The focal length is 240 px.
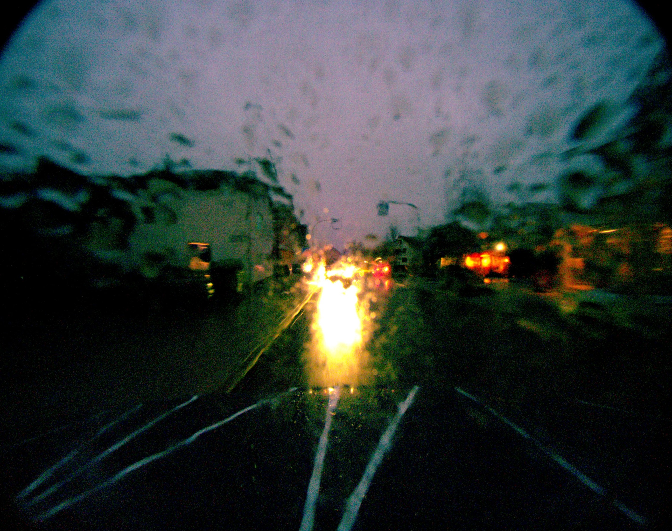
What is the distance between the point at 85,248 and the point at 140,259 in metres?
3.02

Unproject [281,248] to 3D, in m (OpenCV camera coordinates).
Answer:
(-6.46, -2.25, 27.40)

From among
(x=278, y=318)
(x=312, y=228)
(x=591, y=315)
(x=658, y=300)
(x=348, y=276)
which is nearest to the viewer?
(x=658, y=300)

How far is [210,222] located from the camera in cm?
1487

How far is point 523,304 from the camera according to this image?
8942 mm

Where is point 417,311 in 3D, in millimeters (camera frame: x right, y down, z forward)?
(2735, 1471, 8062)

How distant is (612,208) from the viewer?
9.20 m

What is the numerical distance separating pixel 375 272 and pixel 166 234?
2462cm

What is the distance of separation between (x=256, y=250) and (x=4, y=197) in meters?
10.1

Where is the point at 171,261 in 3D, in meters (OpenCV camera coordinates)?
(-10.29, -0.41, 14.68)

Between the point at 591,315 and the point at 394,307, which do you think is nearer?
the point at 591,315

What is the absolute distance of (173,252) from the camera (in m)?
14.7

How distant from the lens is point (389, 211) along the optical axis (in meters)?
16.5

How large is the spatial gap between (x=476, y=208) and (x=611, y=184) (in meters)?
4.50

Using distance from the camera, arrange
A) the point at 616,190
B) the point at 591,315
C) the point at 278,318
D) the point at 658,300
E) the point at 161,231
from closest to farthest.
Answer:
the point at 658,300, the point at 591,315, the point at 278,318, the point at 616,190, the point at 161,231

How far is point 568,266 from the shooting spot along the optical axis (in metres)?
12.1

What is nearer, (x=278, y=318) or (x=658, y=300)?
(x=658, y=300)

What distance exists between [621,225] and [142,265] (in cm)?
2291

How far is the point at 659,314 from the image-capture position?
13.4ft

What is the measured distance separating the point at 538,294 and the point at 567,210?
13.1 feet

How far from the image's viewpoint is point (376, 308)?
8.59 m

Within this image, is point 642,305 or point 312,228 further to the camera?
point 312,228

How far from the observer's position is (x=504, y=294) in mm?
11707
